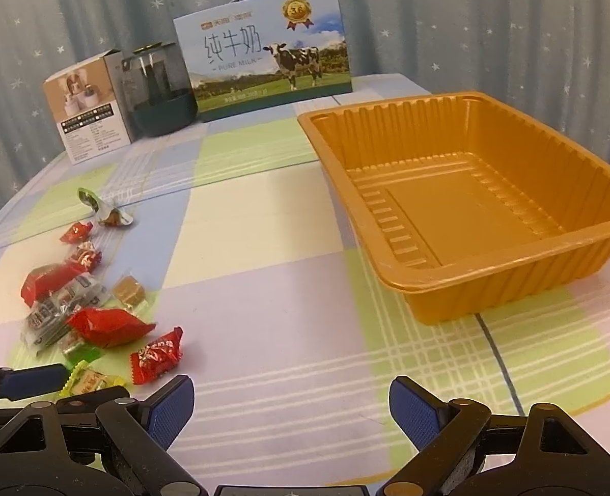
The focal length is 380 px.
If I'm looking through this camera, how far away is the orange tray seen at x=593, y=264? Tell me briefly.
The depth is 20.8 centimeters.

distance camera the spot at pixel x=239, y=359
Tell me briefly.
About 22.3 centimeters.

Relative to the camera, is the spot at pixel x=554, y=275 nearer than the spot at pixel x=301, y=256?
Yes.

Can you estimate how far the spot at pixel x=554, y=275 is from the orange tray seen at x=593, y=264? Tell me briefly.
~4.4 centimeters

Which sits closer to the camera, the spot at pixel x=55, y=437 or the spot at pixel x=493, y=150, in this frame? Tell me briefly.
The spot at pixel x=55, y=437, I think.

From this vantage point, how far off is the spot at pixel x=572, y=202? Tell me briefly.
Maybe 25.6 centimeters.

